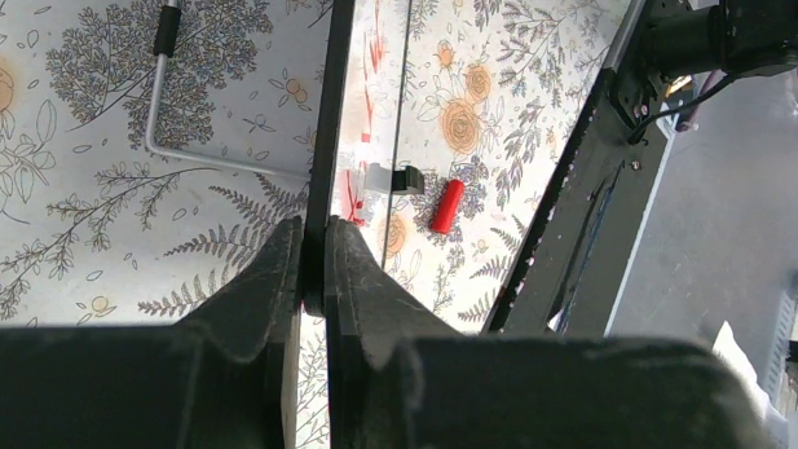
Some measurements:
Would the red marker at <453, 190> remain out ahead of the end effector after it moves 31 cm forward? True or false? False
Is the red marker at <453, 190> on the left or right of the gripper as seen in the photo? Right
